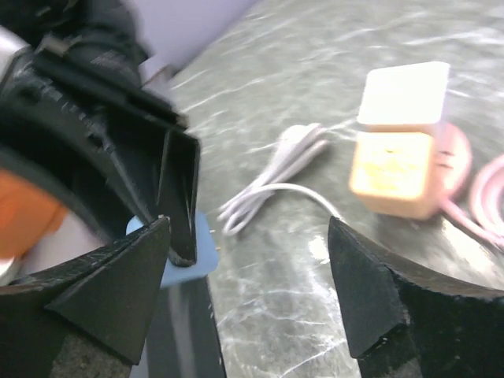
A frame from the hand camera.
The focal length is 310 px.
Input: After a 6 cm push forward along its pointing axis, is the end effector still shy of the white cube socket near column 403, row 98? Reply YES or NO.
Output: YES
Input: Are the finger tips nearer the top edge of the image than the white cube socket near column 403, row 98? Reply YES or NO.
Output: NO
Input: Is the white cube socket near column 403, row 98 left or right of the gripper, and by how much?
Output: 12.6 cm to the right
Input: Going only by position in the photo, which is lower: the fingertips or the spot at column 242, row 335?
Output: the spot at column 242, row 335
